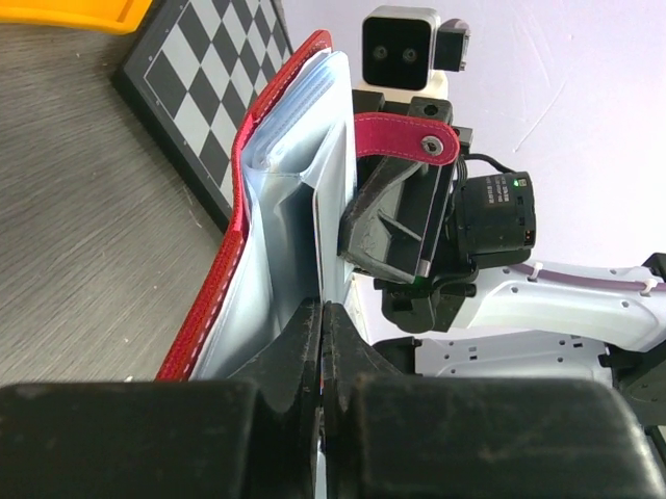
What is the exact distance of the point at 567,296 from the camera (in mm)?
374

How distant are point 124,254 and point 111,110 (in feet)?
0.31

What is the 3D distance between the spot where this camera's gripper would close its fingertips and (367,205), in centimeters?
5.6

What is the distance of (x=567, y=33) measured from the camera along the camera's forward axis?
2.011 ft

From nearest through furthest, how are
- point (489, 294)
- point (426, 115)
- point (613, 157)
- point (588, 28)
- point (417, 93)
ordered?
1. point (426, 115)
2. point (417, 93)
3. point (489, 294)
4. point (588, 28)
5. point (613, 157)

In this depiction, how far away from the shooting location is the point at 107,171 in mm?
279

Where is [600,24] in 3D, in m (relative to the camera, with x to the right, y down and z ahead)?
(0.360, -0.303, 0.602)

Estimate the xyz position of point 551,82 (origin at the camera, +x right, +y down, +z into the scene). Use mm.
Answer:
(313, -240, 646)

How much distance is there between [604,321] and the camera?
381mm

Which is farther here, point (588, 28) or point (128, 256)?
point (588, 28)

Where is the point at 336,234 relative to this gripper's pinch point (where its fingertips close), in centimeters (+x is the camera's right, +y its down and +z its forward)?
(0.6, -2.4, 1.5)

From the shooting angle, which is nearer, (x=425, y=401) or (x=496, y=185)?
(x=425, y=401)

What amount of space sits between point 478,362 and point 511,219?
9.63 inches

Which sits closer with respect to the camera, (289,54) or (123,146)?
(123,146)

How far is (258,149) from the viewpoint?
0.12 meters

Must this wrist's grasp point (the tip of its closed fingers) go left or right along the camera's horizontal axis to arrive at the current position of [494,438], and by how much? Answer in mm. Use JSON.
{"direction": "right", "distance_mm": 16}

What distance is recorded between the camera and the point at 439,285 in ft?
1.15

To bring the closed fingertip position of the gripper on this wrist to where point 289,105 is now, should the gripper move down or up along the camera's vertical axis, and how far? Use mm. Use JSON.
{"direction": "up", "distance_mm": 62}

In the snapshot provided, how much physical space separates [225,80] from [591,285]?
0.36 metres

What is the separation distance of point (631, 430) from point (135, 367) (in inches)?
11.89

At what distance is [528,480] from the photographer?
29 millimetres

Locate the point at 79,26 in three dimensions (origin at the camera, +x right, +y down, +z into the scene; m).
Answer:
(-0.133, -0.117, 0.231)

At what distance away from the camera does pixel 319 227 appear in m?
0.14

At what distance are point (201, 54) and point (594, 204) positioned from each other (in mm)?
648

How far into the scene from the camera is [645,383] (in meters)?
0.41

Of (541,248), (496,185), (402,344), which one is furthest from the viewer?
(541,248)

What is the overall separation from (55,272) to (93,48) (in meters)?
0.14
